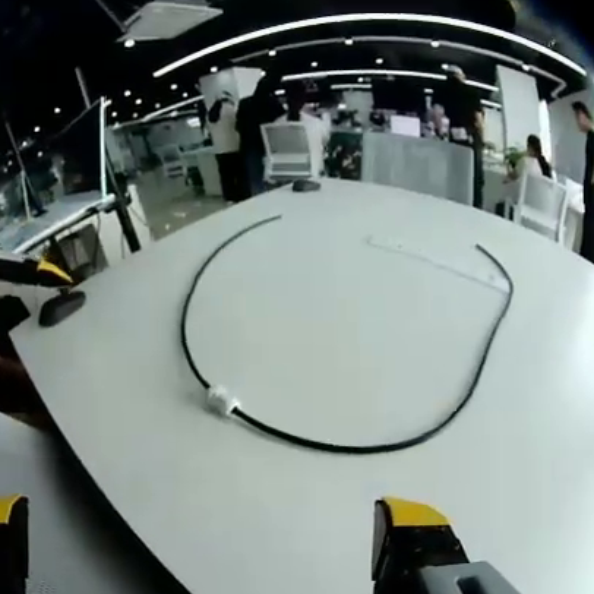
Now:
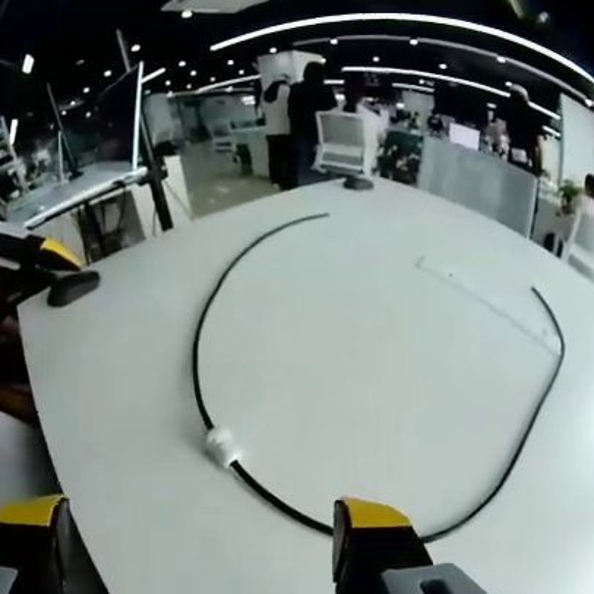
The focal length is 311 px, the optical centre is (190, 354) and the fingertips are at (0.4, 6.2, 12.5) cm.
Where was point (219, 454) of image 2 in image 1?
[220, 406]
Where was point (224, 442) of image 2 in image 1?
[222, 395]
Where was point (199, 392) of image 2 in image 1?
[193, 364]
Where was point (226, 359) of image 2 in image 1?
[211, 337]
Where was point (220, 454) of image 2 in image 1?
[221, 405]
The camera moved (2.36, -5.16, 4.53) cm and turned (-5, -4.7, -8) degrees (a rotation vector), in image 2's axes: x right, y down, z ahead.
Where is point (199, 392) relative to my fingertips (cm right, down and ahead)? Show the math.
In image 1: (193, 364)
Lens distortion: small
Without the rotation = (193, 364) rotated by (5, 4.7, 8) degrees = (219, 339)
Disparity in y = 339 - 392 = -53 px
Pixels from centre = 339 - 354 = -15 px
Depth = (focal length · move down - pixels from centre · move ahead) / disparity = (311 · (-5.16) - (-15) · 4.53) / (-53) = (-1604.76 - (-67.95)) / (-53) = -1536.81 / (-53) = 29.0 cm
Right of the camera = (x - centre x) · depth / focal length = (199 - 190) · 29.0 / 311 = 0.8 cm
Down from the camera = (y - centre y) · depth / focal length = (392 - 354) · 29.0 / 311 = 3.5 cm
From the fingertips = (right, down, depth) - fingertips = (0.8, 3.5, 29.0) - (0.4, 6.2, 12.5) = (0.4, -2.7, 16.5) cm
Between the fingers? no
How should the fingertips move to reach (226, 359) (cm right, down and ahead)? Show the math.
In image 1: (211, 337)
Lens distortion: small
Without the rotation = (211, 337) rotated by (5, 4.7, 8) degrees = (241, 314)
Disparity in y = 314 - 359 = -45 px
Pixels from centre = 314 - 354 = -40 px
Depth = (focal length · move down - pixels from centre · move ahead) / disparity = (311 · (-5.16) - (-40) · 4.53) / (-45) = (-1604.76 - (-181.2)) / (-45) = -1423.56 / (-45) = 31.6 cm
Right of the camera = (x - centre x) · depth / focal length = (226 - 190) · 31.6 / 311 = 3.7 cm
Down from the camera = (y - centre y) · depth / focal length = (359 - 354) · 31.6 / 311 = 0.5 cm
From the fingertips = (right, down, depth) - fingertips = (3.7, 0.5, 31.6) - (0.4, 6.2, 12.5) = (3.3, -5.7, 19.1) cm
Between the fingers? no
